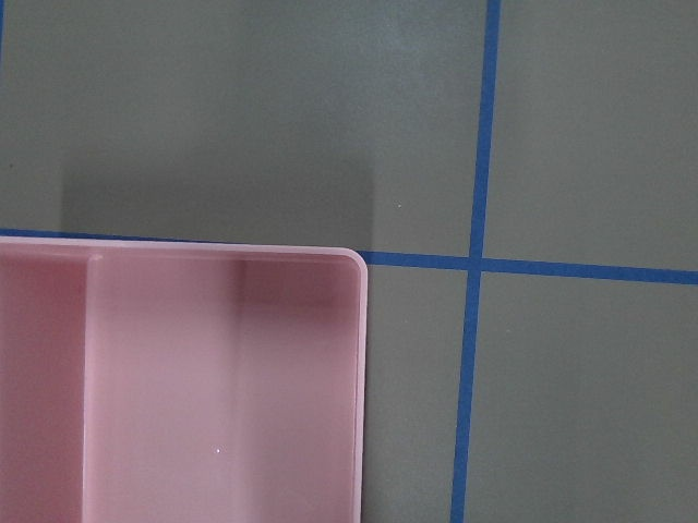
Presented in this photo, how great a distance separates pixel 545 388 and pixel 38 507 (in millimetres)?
388

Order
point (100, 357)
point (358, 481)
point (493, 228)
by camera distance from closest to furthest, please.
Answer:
point (358, 481)
point (493, 228)
point (100, 357)

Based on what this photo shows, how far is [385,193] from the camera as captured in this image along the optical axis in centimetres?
39.3

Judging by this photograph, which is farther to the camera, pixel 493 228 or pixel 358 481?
pixel 493 228

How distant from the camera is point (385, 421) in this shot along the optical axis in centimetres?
39.5

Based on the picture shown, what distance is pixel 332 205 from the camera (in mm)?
396

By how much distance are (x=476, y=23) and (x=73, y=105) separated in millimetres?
329

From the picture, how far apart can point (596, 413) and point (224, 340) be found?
11.50 inches

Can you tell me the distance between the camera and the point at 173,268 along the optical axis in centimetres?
40.5

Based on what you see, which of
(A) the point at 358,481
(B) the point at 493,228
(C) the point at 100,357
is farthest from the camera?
(C) the point at 100,357

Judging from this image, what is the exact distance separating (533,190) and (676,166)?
0.105 meters

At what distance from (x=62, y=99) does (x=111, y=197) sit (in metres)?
0.092

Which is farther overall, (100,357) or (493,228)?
(100,357)

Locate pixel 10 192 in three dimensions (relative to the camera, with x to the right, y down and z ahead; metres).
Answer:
(-0.284, -0.057, 0.420)

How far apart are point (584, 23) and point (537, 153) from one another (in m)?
0.103

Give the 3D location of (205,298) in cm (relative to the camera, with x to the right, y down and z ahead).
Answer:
(-11.6, 3.1, 40.4)

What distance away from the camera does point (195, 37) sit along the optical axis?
0.404 m

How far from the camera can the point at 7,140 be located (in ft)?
1.376

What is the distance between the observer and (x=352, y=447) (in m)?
0.395

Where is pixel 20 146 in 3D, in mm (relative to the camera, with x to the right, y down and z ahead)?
(-275, -95, 419)

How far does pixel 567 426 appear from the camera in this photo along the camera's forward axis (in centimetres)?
38.3

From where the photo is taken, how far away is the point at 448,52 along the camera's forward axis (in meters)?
0.387
